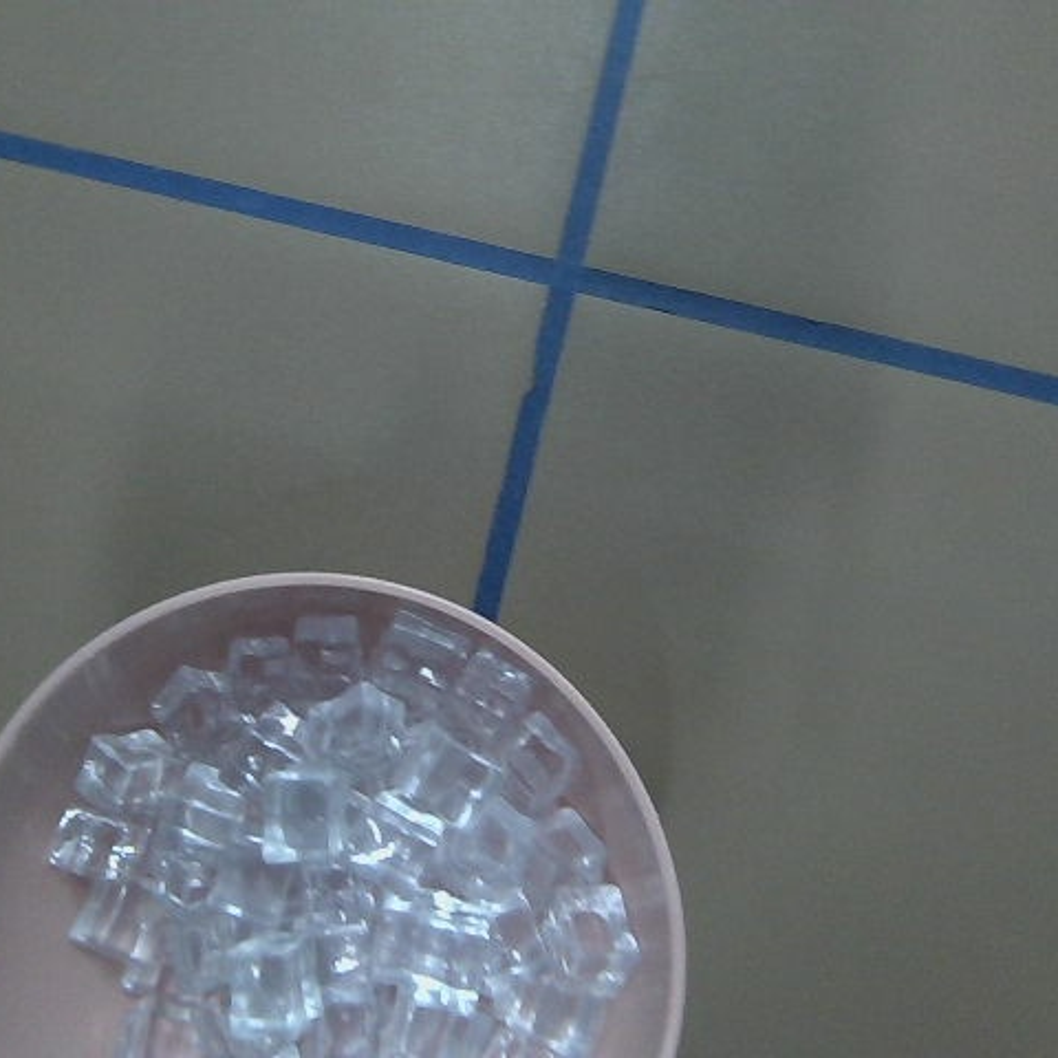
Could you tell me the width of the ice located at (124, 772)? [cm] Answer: Looks like 2.6 centimetres.
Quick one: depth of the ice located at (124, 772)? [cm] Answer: It's 32.4 centimetres away.
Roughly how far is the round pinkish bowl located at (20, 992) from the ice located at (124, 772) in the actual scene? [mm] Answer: Best guess: 69 millimetres.
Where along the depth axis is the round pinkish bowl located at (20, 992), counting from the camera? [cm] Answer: Roughly 30.5 centimetres from the viewpoint.
